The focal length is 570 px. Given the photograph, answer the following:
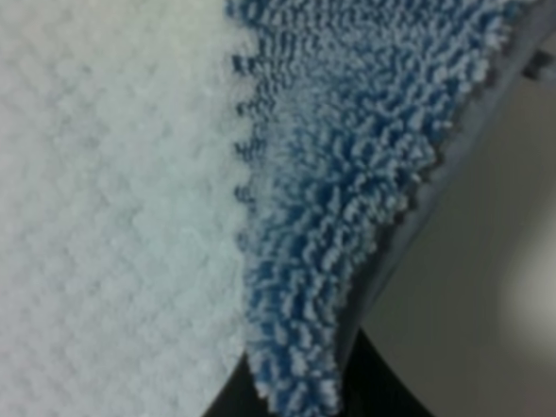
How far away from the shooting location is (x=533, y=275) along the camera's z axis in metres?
0.150

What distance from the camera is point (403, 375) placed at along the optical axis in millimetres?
156

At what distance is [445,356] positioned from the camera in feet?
0.508

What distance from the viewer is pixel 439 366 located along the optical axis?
15.5 centimetres

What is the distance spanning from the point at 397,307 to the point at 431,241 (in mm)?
20

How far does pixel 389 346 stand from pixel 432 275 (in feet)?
0.074

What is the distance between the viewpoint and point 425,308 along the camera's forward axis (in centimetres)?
15.5

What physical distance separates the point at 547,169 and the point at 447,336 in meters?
0.051

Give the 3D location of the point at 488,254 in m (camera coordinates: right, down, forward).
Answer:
(0.056, 0.012, 0.152)

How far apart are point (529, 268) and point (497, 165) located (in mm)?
28

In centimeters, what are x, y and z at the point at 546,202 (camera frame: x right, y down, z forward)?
(6.9, -0.2, 14.9)

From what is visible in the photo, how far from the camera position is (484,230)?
15.2 centimetres

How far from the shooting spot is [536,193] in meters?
0.149

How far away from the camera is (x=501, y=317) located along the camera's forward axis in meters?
0.152
